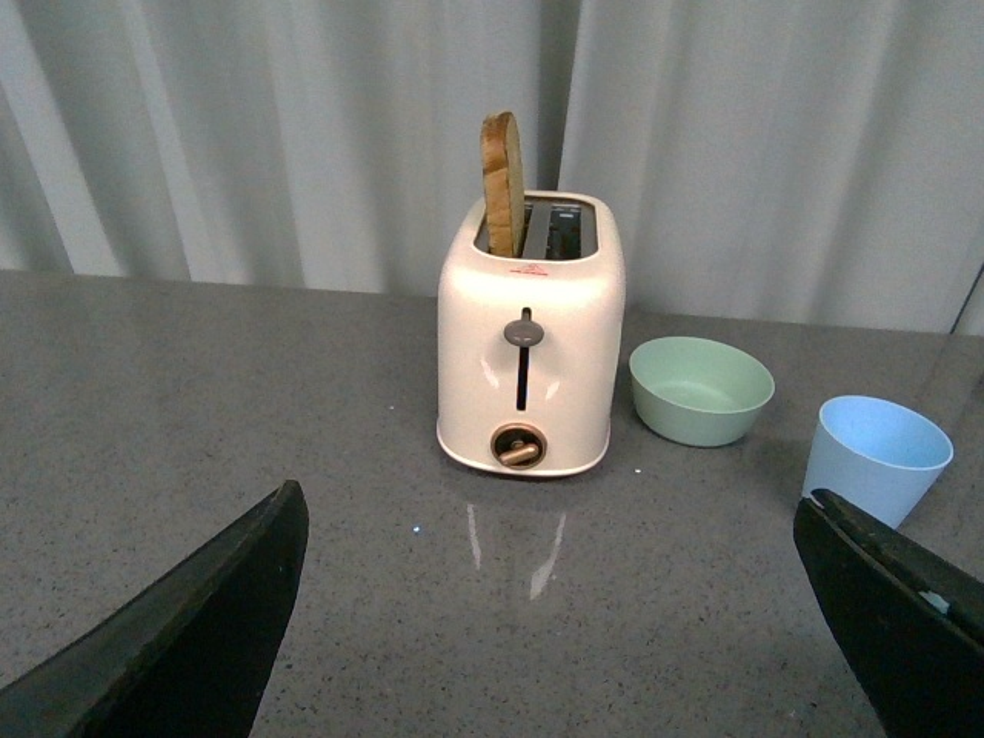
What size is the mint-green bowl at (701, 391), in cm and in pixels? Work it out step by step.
Physical span ≈ 11.3 cm
Opposite edges: (634, 392), (774, 392)
Span in pixels = 774 - 634 = 140 px
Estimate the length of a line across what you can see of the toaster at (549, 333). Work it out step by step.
Physical span ≈ 11.9 cm
Opposite edges: (438, 332), (619, 334)
Span in pixels = √((619 - 438)² + (334 - 332)²) = 181 px
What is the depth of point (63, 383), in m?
0.570
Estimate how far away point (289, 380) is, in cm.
58.1
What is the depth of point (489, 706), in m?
0.312
